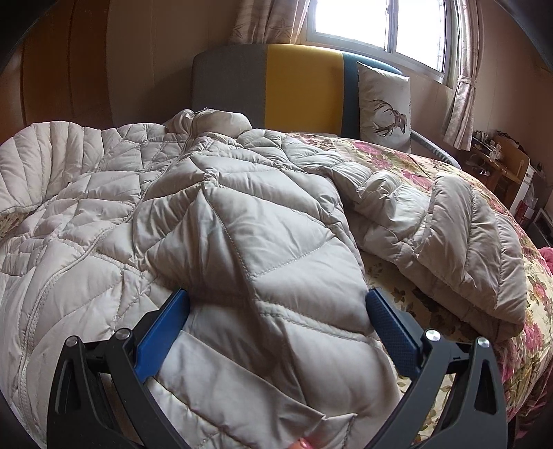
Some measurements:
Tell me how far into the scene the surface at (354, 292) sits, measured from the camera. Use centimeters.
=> Approx. 10.5 centimeters
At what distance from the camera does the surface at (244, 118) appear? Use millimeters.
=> Approx. 361 millimeters
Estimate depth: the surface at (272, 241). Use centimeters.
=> Approx. 11.8 centimeters
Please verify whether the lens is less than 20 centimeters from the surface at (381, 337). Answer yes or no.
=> Yes
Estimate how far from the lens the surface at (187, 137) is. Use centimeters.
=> Approx. 32.3 centimeters
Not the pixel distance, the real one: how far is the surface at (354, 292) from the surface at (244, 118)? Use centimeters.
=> Approx. 37.0 centimeters
